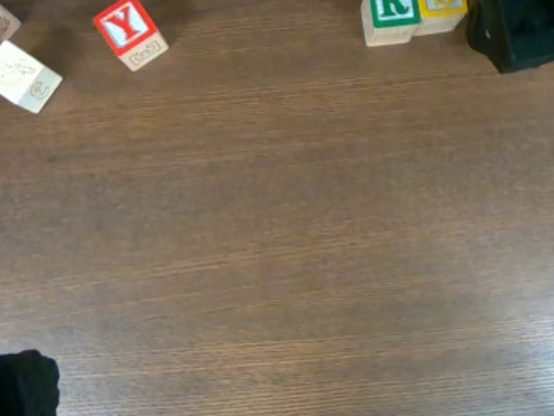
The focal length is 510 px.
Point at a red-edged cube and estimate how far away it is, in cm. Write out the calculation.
Pixel: (124, 24)
Opposite edges: (110, 47), (151, 19)
Size in the image = sqrt((151 - 110)^2 + (47 - 19)^2) = 50 px
Physical size ≈ 3.0 cm
Distance from the camera = focal length * physical size / size in the image = 510 * 3.0 / 50 = 30.6 cm
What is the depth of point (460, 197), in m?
0.337
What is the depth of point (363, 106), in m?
0.340
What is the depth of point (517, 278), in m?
0.335
